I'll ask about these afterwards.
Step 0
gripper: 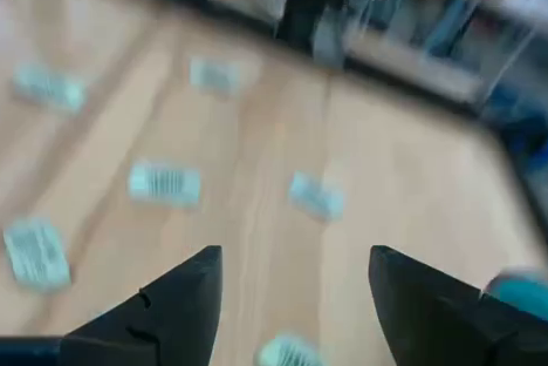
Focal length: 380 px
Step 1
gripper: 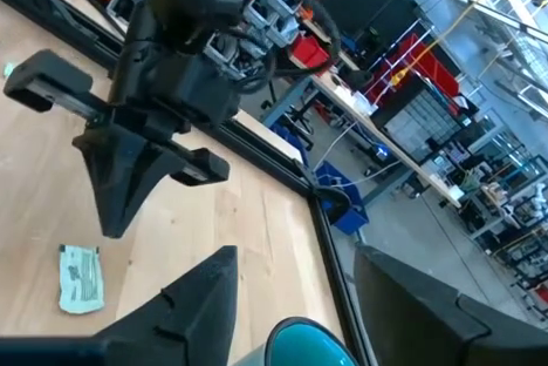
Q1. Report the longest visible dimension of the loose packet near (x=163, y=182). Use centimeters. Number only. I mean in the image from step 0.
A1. 6.2

